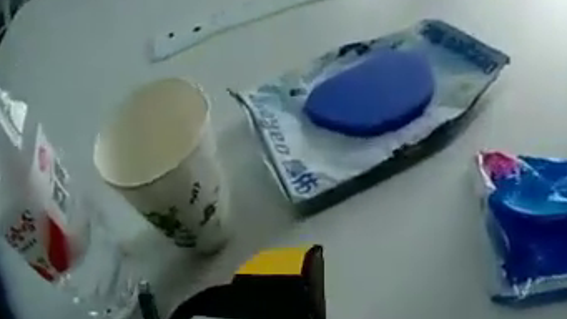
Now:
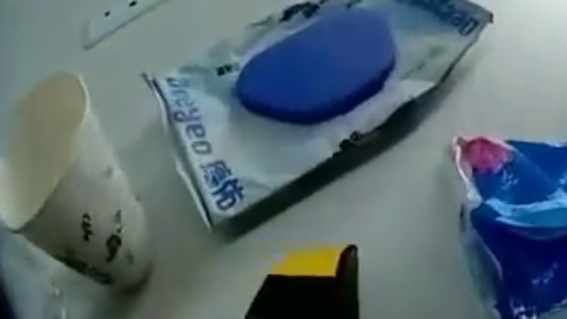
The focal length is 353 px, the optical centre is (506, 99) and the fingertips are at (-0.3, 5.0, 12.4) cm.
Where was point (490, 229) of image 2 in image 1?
[503, 212]
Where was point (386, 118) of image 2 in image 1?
[427, 135]
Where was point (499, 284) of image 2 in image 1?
[508, 255]
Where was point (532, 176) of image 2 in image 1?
[537, 182]
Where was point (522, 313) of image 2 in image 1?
[527, 278]
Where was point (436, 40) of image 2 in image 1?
[465, 78]
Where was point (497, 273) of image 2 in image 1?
[507, 247]
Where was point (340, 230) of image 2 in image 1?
[389, 215]
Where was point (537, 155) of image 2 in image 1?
[542, 167]
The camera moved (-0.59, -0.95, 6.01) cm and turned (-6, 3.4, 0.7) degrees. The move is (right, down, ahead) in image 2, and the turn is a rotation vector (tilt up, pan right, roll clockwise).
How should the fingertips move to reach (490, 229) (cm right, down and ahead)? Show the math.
In image 1: (503, 212)
Lens distortion: small
Corrected for the turn = (503, 212) rotated by (6, -3.4, -0.7) degrees = (483, 173)
Disparity in y = 173 − 229 = -56 px
Pixels from centre = 173 − 99 = 74 px
Depth = (focal length × move down − pixels from centre × move ahead) / disparity = (353 × (-0.95) − 74 × 6.01) / (-56) = (-335.35 − 444.74) / (-56) = -780.09 / (-56) = 13.9 cm
Right of the camera ≈ -0.6 cm
Down from the camera ≈ 5.4 cm
From the fingertips = (right, down, depth) − fingertips = (-0.6, 5.4, 13.9) − (-0.3, 5.0, 12.4) = (-0.3, 0.4, 1.5) cm
Would closing now pinch that exact spot? maybe
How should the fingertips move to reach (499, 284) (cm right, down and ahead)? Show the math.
In image 1: (508, 255)
Lens distortion: too large to triangulate
Depth by eye ≈ 13.3 cm
Right of the camera ≈ -0.3 cm
Down from the camera ≈ 7.8 cm
From the fingertips = (right, down, depth) − fingertips = (-0.3, 7.8, 13.3) − (-0.3, 5.0, 12.4) = (0.0, 2.8, 0.9) cm
Would closing now pinch that exact spot? no
